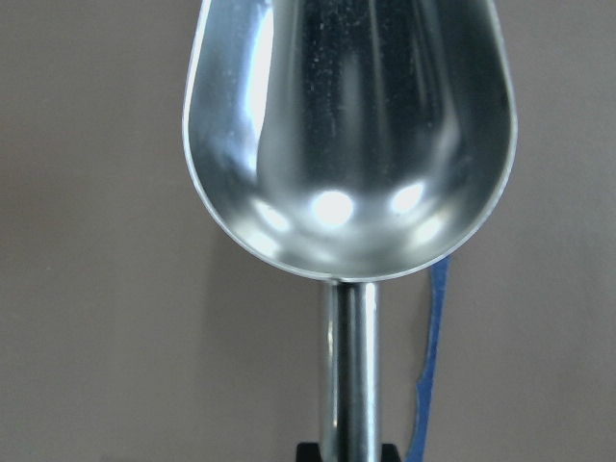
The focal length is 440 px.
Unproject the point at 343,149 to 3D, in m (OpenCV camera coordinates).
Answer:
(0.012, -0.028, 0.156)

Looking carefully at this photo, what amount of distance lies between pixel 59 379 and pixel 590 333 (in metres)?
0.31

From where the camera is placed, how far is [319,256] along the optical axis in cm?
14.1

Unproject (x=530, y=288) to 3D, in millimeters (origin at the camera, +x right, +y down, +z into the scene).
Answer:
(122, 32, 244)

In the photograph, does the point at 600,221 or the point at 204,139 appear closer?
the point at 204,139

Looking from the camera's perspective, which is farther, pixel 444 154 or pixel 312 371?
pixel 312 371

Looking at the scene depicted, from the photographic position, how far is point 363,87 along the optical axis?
0.16 m

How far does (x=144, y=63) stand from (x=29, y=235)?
12.9 cm

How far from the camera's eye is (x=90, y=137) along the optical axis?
0.27 m

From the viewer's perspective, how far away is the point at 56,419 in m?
0.27

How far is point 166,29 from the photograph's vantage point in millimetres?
267

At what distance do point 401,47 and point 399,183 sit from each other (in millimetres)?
49

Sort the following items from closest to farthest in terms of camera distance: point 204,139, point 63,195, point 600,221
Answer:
point 204,139, point 600,221, point 63,195

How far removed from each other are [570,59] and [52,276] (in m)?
0.33

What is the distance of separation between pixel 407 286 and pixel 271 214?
0.13 meters

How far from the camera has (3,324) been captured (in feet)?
0.91

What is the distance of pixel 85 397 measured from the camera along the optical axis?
0.893 ft

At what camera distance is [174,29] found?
26.7 centimetres

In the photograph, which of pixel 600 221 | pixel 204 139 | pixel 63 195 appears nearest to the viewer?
pixel 204 139

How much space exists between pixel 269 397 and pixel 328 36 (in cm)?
19.8

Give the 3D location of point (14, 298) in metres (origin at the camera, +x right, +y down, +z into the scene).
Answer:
(-0.184, 0.043, 0.277)

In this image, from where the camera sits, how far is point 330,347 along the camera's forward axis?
122 mm

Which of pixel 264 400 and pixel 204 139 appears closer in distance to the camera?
pixel 204 139
